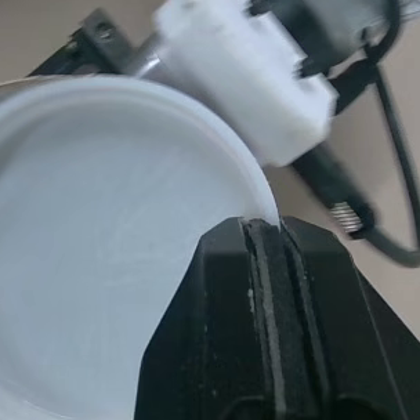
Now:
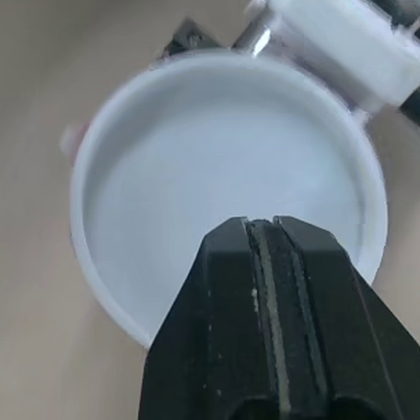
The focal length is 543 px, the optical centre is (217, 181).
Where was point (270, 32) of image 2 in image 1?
[158, 62]
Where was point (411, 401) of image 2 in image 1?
on the gripper
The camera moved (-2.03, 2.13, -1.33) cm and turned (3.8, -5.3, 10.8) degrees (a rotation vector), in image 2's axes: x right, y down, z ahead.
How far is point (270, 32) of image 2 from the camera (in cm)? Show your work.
In image 1: (158, 62)
Lens distortion: small
Without the rotation = (158, 62) rotated by (-3.8, 5.3, -10.8) degrees = (191, 108)
Shift in x = 191 - 270 = -79 px
Pixels from centre = 191 - 217 = -26 px
Depth = (focal length * move right - pixels from centre * move ahead) / shift = (543 * (-2.03) - (-26) * (-1.33)) / (-79) = (-1102.29 - 34.58) / (-79) = -1136.87 / (-79) = 14.4 cm
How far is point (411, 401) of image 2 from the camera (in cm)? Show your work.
In image 1: it moves with the camera, so can't triangulate
Depth by eye ~ 6.0 cm
